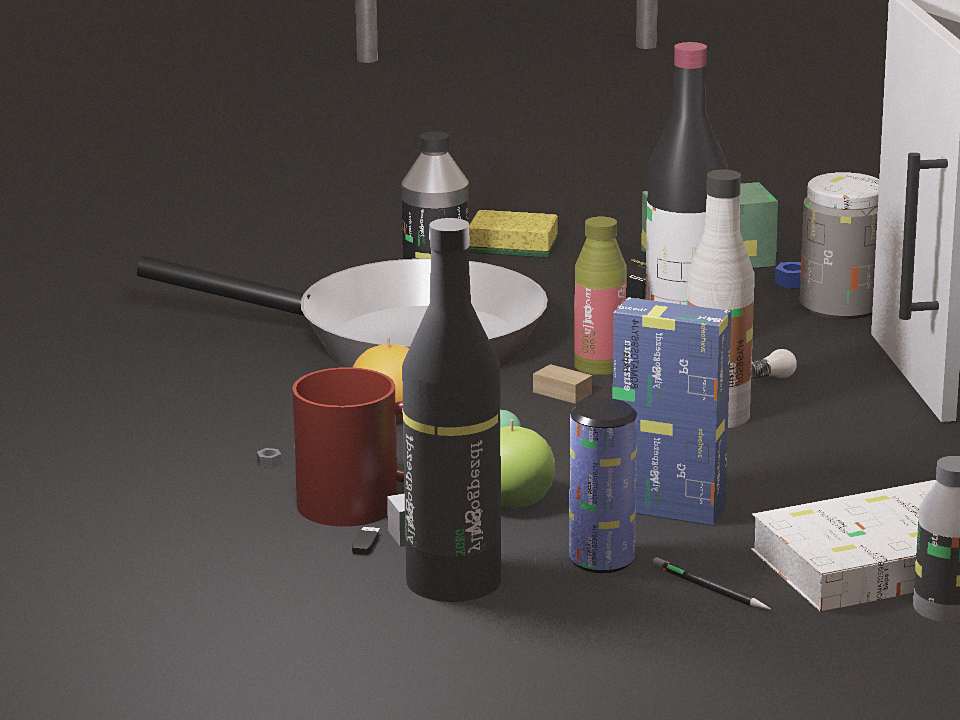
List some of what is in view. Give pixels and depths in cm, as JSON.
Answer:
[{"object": "pen", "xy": [707, 583], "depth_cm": 209.1}]

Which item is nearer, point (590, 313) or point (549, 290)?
point (590, 313)

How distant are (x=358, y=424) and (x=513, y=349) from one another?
377mm

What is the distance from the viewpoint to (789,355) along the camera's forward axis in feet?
8.14

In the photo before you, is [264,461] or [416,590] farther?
[264,461]

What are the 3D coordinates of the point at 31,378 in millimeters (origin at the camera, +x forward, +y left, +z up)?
(2508, 426, -18)

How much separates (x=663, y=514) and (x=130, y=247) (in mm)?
862

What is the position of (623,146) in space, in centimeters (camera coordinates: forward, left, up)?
(316.3, -17.2, 25.6)

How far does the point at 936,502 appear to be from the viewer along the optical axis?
2017 millimetres

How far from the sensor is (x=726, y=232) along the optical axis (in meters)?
2.33

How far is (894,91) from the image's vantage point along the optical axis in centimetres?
246.3

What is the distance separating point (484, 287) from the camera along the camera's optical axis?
104.46 inches

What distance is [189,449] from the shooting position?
235.3 centimetres

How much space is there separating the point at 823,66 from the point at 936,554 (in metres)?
1.55

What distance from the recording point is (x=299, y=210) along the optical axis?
295.5cm

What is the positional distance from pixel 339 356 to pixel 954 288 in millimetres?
585

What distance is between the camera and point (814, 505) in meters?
2.16

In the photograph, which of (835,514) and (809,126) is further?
(809,126)
